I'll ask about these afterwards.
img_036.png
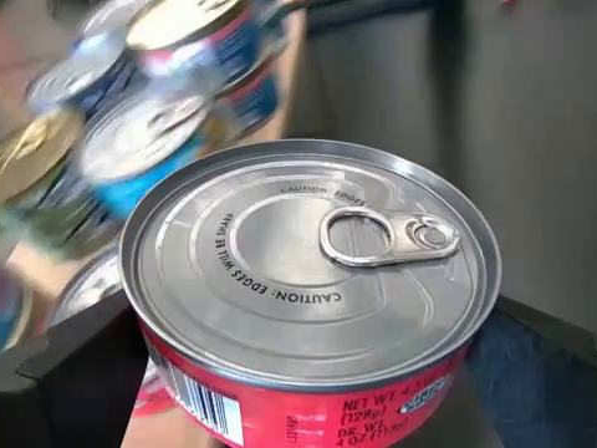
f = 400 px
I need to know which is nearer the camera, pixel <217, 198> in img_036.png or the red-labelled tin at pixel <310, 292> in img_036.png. the red-labelled tin at pixel <310, 292> in img_036.png
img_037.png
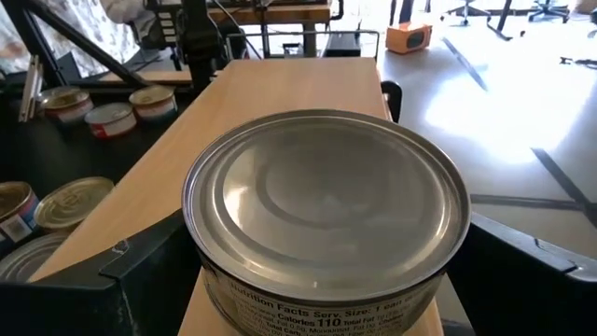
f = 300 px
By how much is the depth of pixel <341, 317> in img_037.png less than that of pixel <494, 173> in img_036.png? 0.322 meters
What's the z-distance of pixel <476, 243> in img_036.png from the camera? 0.097 meters
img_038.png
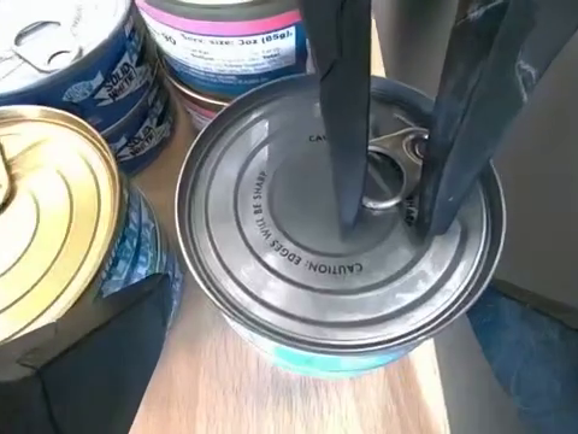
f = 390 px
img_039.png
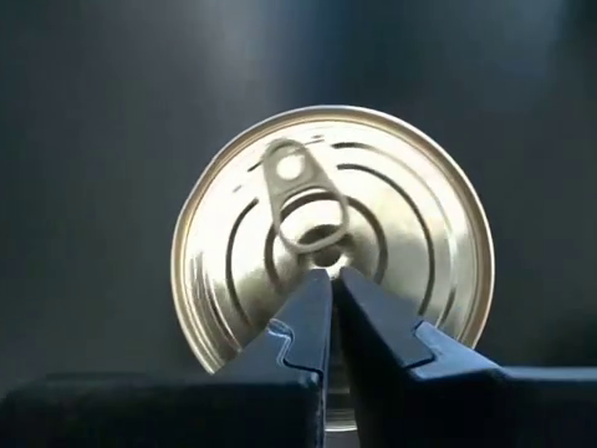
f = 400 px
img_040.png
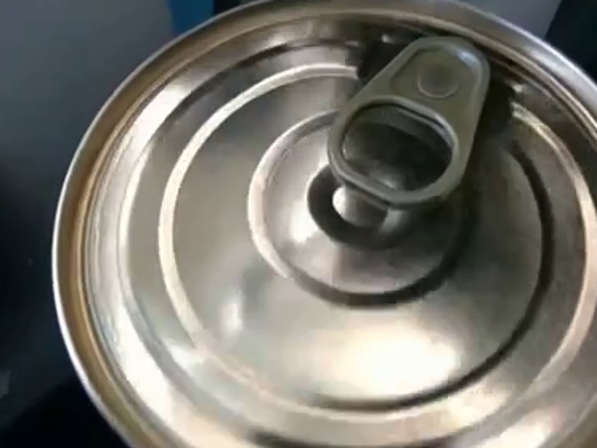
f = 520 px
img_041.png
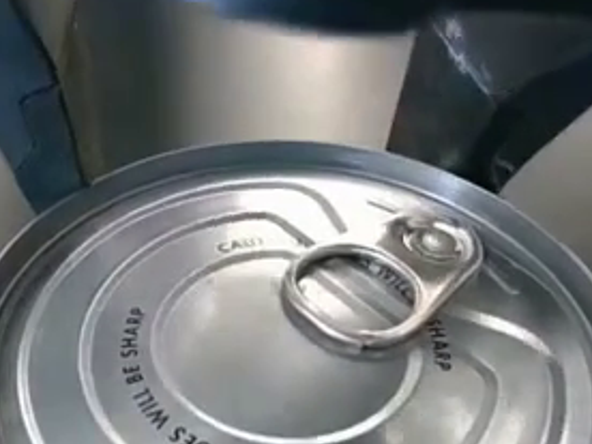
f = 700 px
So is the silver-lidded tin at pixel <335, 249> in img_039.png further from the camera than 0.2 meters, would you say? no
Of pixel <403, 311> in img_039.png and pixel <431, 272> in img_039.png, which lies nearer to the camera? pixel <403, 311> in img_039.png
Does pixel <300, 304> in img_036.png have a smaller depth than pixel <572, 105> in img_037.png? yes
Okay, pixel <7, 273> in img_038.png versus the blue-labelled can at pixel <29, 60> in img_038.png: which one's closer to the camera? pixel <7, 273> in img_038.png
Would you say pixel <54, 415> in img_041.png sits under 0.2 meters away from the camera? yes
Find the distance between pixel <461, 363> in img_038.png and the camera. 0.144 meters
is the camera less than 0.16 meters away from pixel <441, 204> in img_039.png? yes
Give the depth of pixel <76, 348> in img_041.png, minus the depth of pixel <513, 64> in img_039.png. -0.073 meters
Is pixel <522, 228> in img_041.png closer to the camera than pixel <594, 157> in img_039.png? yes
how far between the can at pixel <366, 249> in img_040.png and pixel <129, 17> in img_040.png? 0.128 meters
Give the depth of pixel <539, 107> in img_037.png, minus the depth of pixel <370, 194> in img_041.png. 2.276 meters
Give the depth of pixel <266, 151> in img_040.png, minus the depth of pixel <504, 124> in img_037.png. -2.122 meters
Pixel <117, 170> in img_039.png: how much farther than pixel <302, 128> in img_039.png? 0.046 meters
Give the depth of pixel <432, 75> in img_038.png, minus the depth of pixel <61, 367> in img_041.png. 0.130 meters
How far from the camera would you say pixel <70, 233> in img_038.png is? 0.103 meters
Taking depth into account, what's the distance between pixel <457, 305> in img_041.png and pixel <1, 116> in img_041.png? 0.068 meters
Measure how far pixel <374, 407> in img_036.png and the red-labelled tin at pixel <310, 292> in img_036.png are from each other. 0.024 meters
